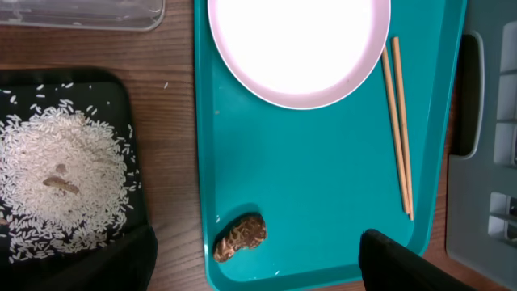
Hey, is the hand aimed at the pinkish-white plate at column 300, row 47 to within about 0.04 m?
No

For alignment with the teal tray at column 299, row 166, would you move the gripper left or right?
Right

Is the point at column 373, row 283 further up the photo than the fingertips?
No

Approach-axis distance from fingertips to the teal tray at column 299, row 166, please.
196 mm

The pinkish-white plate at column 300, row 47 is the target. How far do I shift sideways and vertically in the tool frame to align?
45 mm right, then 44 mm up

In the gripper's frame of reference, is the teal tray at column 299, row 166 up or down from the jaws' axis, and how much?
85 mm down

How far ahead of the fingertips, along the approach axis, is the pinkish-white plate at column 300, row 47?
225 mm

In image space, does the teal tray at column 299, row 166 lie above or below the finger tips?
Above

